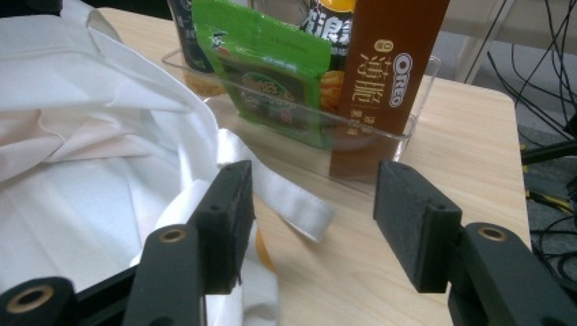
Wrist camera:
Question: How far away does the white strap located at x=290, y=197 sit from the point where this was shot?
Answer: 18.8 cm, roughly.

Question: How far away from the viewer does the surface at x=226, y=29 sit?
Answer: It's 21.8 cm away.

Question: Range to the green snack pouch located at x=268, y=75?
Answer: Roughly 23.2 cm from the viewpoint.

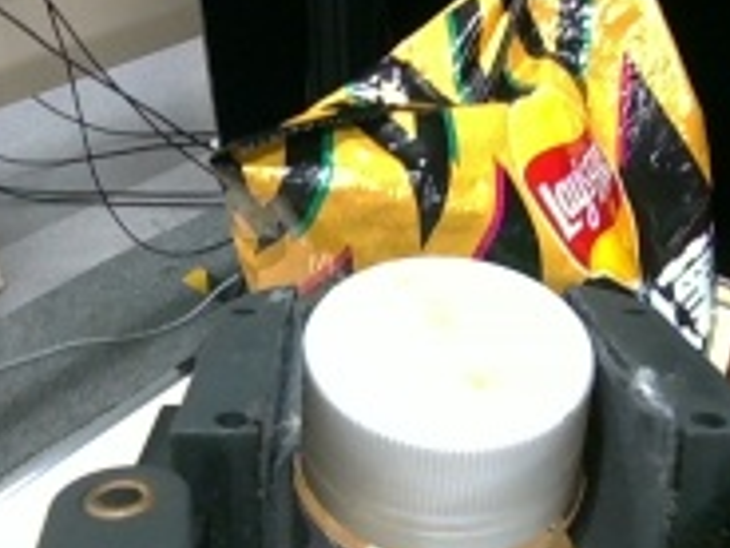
Question: How far away does the yellow-and-black chip bag located at x=509, y=168 sit from the point where this was shot?
Answer: 19.8 cm, roughly.

Question: How far away from the viewer does the surface at x=140, y=248 sit?
Answer: It's 170.7 cm away.

Question: Range to the surface at x=164, y=311?
Answer: Roughly 153.6 cm from the viewpoint.

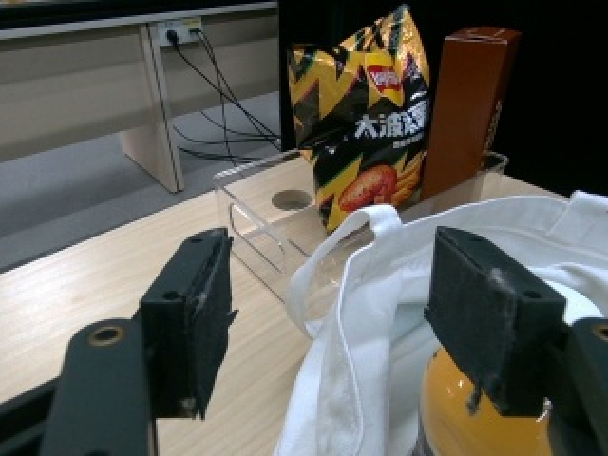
Question: How far away does the surface at x=303, y=346 sit from the point where this was shot?
Answer: 32.4 cm, roughly.

Question: How far away from the viewer does the surface at x=177, y=21 sit?
Answer: It's 144.7 cm away.

Question: Range to the surface at x=143, y=139?
Answer: Roughly 181.6 cm from the viewpoint.

